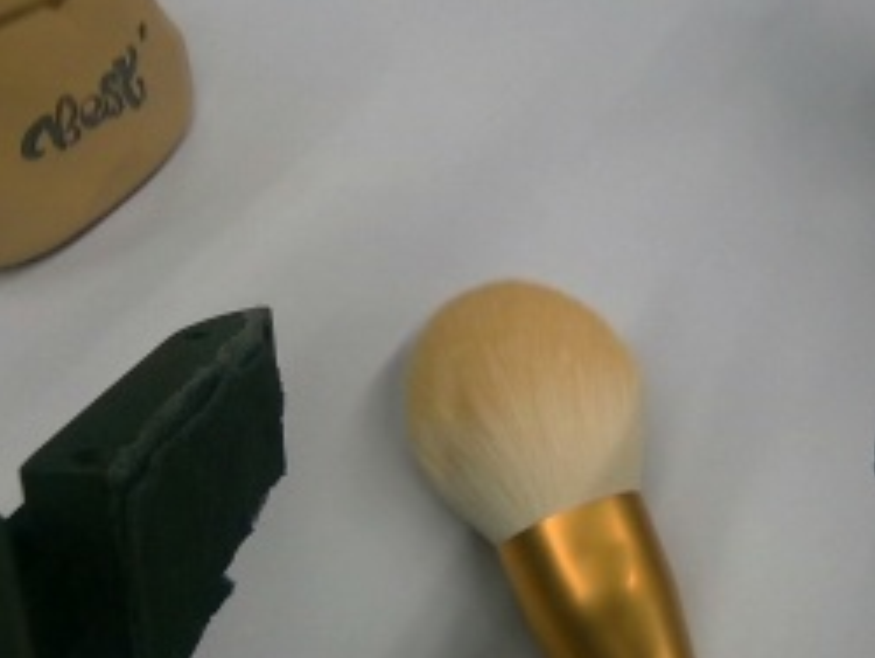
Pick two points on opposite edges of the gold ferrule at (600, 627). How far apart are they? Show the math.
True size: about 2.4 cm
Edges: (548, 649), (678, 597)
Apparent size = sqrt((678 - 548)^2 + (649 - 597)^2) = 140 px
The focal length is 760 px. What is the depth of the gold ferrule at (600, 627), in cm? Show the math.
Distance from the camera = focal length * true size / apparent size = 760 * 2.4 / 140 = 13.0 cm
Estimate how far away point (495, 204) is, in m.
0.205
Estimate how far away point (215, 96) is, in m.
0.217
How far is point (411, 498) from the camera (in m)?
0.158
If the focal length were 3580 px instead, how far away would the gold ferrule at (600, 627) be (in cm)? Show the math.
Distance from the camera = focal length * true size / apparent size = 3580 * 2.4 / 140 = 61.4 cm
